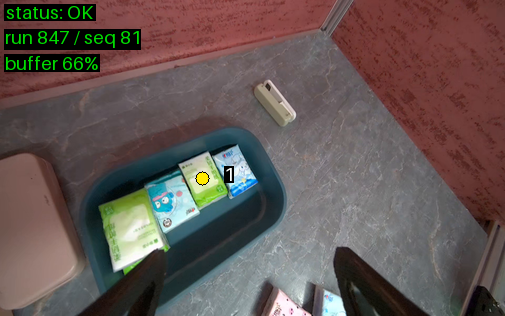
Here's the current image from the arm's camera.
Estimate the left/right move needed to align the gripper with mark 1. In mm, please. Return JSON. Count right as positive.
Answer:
{"right_mm": -76}
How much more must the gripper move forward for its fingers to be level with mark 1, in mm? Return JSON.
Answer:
{"result_mm": 173}
